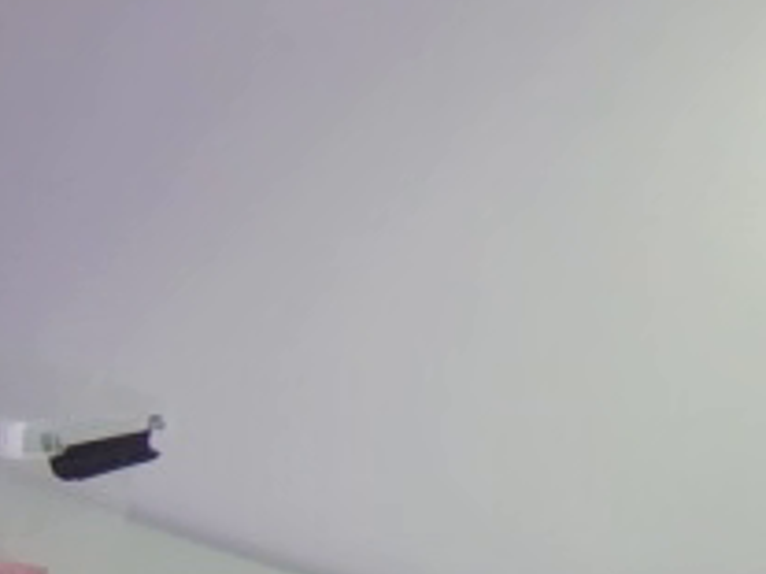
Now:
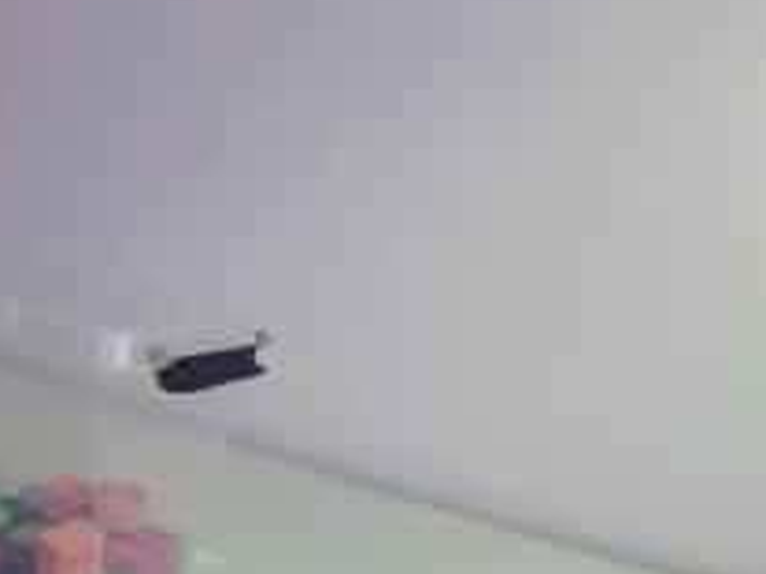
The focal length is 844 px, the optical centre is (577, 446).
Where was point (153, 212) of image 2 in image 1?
[59, 286]
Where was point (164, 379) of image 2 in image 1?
[58, 466]
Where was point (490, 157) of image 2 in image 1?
[387, 233]
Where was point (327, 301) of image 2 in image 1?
[228, 378]
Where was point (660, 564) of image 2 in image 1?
out of view
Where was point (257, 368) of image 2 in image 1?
[150, 453]
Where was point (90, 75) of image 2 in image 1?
[0, 146]
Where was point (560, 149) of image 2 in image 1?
[456, 225]
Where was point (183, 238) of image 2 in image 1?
[87, 313]
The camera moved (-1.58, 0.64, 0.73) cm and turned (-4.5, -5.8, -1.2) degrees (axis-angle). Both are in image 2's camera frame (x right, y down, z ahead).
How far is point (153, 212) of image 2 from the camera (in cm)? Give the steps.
Same point in image 1: (59, 286)
Lens distortion: too large to triangulate
Depth by eye ~ 77.4 cm
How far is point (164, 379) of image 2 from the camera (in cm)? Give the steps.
Same point in image 1: (58, 466)
Lens distortion: too large to triangulate
Depth by eye ~ 35.2 cm
